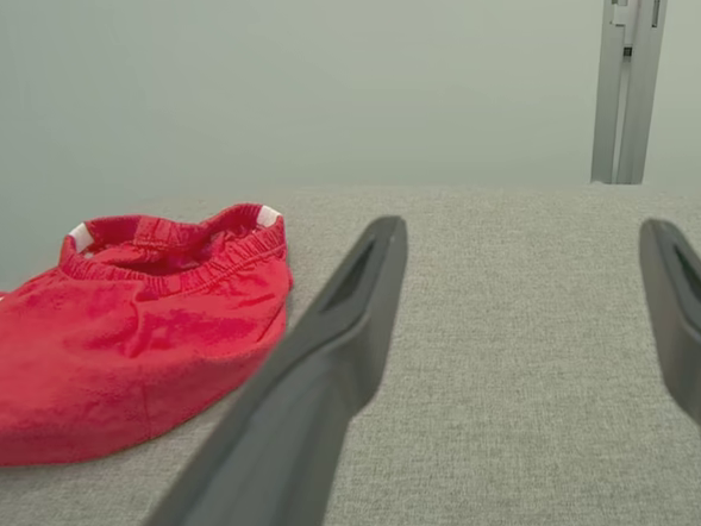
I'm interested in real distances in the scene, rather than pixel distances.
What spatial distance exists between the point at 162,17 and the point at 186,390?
666mm

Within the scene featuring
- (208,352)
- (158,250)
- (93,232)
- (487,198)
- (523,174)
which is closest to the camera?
(208,352)

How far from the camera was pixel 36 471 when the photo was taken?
30.3cm

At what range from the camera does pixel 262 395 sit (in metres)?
0.075

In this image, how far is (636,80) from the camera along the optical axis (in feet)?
2.320

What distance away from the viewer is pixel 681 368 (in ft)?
0.254

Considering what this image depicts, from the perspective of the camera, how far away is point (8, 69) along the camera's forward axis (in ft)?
2.962

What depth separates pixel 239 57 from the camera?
0.822 metres

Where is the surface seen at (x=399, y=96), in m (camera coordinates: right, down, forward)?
(0.066, -0.230, 0.800)

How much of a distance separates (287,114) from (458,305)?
574 millimetres

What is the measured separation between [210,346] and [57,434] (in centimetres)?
7.1

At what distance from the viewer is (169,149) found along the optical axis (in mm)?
916

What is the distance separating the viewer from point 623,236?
39.2cm

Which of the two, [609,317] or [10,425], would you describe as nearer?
[10,425]

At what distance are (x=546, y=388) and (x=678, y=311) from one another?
218mm

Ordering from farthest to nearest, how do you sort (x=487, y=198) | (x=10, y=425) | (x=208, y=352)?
(x=487, y=198)
(x=208, y=352)
(x=10, y=425)

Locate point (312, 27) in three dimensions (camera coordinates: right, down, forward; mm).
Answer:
(-50, -311, 778)

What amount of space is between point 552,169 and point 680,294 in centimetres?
77.9

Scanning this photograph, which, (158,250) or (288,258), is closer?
(158,250)

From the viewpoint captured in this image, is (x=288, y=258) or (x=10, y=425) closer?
(x=10, y=425)

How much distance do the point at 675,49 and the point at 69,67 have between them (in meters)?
0.825

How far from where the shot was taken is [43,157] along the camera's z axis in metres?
0.965

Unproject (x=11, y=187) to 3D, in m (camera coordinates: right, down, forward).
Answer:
(-0.497, -0.118, 1.005)
